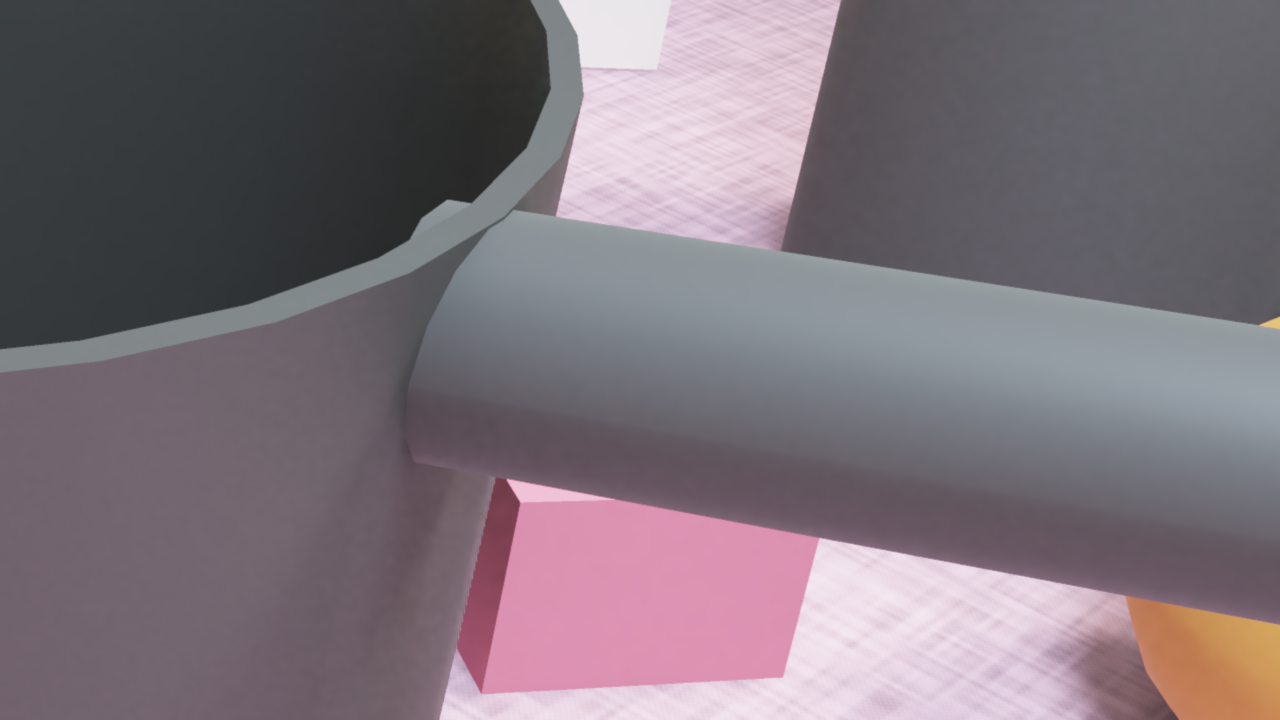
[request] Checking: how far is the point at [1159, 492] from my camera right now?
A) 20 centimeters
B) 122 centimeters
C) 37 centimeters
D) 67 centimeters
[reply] A
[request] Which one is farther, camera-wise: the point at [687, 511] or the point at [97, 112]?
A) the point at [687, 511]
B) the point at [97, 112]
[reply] B
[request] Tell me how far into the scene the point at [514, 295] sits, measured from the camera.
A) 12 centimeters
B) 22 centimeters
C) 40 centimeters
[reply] B
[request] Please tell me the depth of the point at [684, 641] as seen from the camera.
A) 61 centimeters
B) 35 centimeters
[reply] B
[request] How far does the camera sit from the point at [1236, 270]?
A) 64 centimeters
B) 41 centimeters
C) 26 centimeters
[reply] B
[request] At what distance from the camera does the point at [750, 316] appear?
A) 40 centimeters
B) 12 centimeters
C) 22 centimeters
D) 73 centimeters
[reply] C
